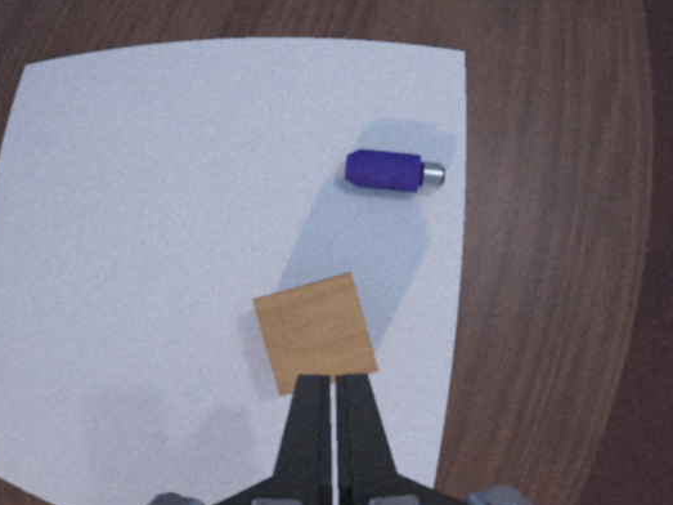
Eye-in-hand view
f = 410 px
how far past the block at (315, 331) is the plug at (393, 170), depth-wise approximately 3.0 cm
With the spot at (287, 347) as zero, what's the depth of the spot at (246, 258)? approximately 5.1 cm
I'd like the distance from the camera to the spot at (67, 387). approximately 22.6 cm
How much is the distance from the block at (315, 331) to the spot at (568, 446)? approximately 18.0 cm
